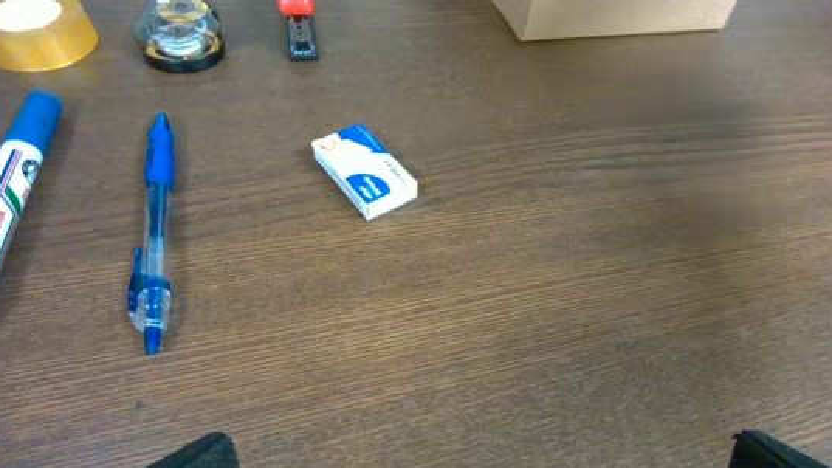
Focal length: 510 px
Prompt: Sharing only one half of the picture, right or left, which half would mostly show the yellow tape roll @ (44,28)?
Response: left

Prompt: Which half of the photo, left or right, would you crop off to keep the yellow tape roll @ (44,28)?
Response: right

